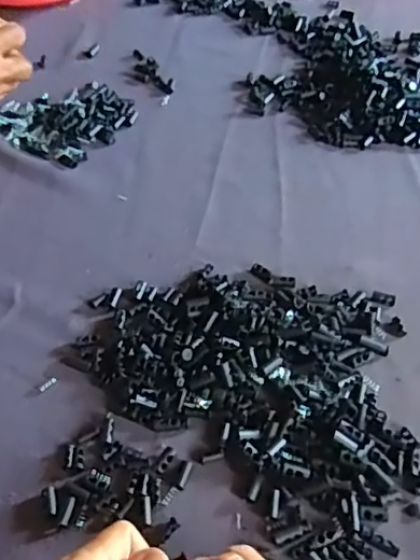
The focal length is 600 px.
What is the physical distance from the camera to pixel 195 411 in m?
0.42

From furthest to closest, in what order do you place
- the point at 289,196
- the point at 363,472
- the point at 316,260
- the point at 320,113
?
1. the point at 320,113
2. the point at 289,196
3. the point at 316,260
4. the point at 363,472

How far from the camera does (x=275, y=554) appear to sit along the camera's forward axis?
0.36 metres

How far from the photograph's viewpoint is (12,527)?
36.9cm

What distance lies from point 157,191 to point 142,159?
0.160 feet

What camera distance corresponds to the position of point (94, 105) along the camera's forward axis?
0.65 meters

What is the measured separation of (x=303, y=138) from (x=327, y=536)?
39.9 centimetres

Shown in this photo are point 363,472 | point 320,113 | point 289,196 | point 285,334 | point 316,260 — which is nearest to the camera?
point 363,472

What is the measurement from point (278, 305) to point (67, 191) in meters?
0.24

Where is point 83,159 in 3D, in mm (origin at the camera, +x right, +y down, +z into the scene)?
(-127, -120, 601)

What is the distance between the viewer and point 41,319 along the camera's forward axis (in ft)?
1.55

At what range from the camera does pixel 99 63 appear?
714 mm

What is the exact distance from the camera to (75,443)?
1.324 feet

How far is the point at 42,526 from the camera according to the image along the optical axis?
1.207ft

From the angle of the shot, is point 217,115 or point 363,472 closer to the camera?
point 363,472

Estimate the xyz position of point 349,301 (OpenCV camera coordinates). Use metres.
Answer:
(0.111, 0.017, 0.488)

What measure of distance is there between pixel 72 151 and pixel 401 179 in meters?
0.32

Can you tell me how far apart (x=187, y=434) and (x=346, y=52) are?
0.50 metres

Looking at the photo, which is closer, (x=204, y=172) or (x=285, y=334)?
(x=285, y=334)

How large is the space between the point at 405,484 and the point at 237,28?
590 mm

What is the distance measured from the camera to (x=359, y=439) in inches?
15.85

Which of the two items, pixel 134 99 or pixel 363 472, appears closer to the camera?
pixel 363 472

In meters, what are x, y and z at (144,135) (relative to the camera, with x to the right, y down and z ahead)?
(-0.068, -0.150, 0.626)
